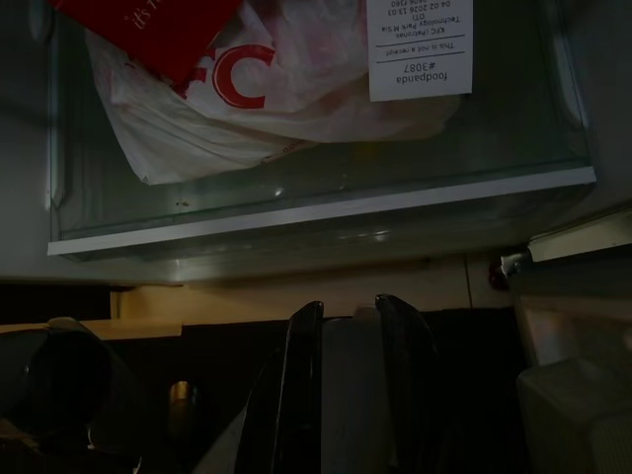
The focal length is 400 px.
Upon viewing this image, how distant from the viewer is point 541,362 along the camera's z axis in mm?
340

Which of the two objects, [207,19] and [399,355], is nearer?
[399,355]

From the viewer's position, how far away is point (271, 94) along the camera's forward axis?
6.56 inches

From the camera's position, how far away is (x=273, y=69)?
16.3 cm

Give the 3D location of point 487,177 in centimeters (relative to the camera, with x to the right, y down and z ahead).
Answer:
(9.0, -2.9, 21.1)

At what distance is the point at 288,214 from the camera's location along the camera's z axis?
223 millimetres

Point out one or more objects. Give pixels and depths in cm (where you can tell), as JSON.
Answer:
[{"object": "glass shelf", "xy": [326, 207]}, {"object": "paper receipt", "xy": [419, 50], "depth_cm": 15.2}]

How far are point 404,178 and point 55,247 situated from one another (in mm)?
224

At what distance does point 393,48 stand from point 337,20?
0.027 metres

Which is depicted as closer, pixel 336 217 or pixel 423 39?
pixel 423 39

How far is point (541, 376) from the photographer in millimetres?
320

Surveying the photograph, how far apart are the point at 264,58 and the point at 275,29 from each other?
0.045 ft

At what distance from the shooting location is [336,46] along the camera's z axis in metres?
0.161

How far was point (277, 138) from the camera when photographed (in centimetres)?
19.8

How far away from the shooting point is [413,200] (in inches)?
8.32

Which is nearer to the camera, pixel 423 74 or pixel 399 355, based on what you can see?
pixel 399 355

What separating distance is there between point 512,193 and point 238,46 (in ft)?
0.490

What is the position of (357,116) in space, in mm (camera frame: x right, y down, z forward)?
(18, -51, 175)
